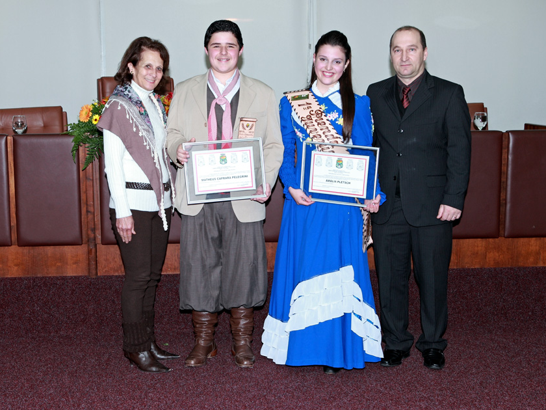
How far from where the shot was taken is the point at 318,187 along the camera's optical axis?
90.6 inches

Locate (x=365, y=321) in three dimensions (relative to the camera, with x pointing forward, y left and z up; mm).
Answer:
(2390, -426, -534)

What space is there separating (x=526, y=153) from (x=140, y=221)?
2315 millimetres

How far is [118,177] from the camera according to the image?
2.21m

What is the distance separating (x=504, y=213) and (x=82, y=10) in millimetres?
4649

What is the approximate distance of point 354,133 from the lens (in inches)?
92.7

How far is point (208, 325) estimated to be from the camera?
250 cm

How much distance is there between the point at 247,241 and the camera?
2.41 metres

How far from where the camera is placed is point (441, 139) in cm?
238

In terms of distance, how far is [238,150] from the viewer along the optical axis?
2.25m

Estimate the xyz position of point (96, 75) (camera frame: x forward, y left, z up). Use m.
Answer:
(5.65, 1.91, 1.40)

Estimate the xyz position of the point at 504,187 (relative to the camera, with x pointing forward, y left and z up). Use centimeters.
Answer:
(317, -141, 11)

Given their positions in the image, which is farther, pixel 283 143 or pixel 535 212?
pixel 535 212

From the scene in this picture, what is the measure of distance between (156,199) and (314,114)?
81cm

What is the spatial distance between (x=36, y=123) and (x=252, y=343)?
10.2 ft

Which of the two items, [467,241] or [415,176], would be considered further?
[467,241]

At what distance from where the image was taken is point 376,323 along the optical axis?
7.95 ft

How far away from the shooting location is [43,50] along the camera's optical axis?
18.2 ft

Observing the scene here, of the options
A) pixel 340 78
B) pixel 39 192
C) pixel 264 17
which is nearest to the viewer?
pixel 340 78

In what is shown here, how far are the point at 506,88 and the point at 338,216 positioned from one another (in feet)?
13.8

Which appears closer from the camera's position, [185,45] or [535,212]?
[535,212]

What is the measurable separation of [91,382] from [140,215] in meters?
0.78

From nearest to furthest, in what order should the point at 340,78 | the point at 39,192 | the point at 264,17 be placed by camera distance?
1. the point at 340,78
2. the point at 39,192
3. the point at 264,17
